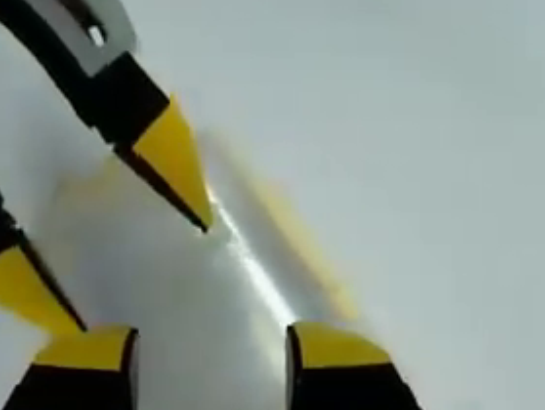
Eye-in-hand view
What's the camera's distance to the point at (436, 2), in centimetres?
33.3 centimetres or so.
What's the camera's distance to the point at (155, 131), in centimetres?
12.8 centimetres or so.
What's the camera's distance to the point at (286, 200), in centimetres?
25.8 centimetres or so.
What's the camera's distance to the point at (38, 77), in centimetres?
33.2 centimetres or so.
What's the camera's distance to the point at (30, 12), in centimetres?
9.6 centimetres or so.
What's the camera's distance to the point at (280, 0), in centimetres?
34.8 centimetres or so.
